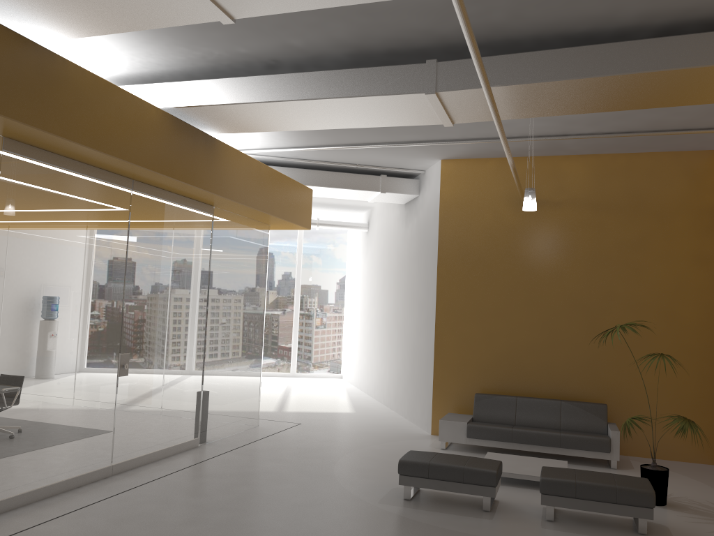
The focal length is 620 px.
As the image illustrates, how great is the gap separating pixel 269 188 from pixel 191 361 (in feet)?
8.95

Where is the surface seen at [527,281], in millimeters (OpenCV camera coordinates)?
(2670, 213, 9683)

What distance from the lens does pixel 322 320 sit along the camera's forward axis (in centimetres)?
1785

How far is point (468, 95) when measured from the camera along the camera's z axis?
592 cm

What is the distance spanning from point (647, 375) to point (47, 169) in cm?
823

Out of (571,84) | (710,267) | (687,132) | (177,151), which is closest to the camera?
(571,84)

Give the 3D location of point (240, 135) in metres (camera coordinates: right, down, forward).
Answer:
(-1.77, -2.01, 9.37)

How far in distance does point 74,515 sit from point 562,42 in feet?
20.2

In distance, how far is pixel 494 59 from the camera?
18.7 ft

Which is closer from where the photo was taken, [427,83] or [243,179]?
[427,83]

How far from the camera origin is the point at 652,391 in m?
9.00

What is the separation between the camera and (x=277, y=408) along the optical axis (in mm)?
11874

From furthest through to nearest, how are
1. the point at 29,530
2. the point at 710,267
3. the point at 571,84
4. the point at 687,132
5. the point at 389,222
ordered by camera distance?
1. the point at 389,222
2. the point at 710,267
3. the point at 687,132
4. the point at 571,84
5. the point at 29,530

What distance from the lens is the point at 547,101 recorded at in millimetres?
6036

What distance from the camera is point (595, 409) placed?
29.1 ft

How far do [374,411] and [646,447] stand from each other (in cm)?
497

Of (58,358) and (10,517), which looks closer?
(10,517)

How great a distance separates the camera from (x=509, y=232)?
983 centimetres

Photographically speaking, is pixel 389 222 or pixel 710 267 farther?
pixel 389 222

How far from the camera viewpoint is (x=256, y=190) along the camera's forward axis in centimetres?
873

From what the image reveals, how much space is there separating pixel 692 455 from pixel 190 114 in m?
8.15

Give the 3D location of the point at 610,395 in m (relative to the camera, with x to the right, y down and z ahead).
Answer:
(3.76, 1.89, 9.17)

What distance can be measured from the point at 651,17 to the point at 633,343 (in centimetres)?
530
